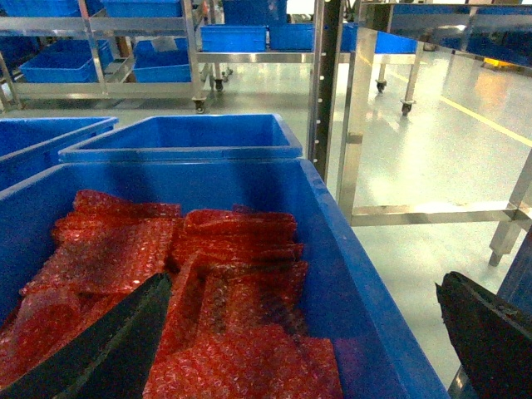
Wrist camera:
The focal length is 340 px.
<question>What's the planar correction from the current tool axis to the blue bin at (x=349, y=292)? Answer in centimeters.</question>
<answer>It's 3.8 centimeters to the right and 8.2 centimeters down in the gripper's frame.</answer>
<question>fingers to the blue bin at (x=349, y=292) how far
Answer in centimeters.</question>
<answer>12.0 centimeters, roughly.</answer>
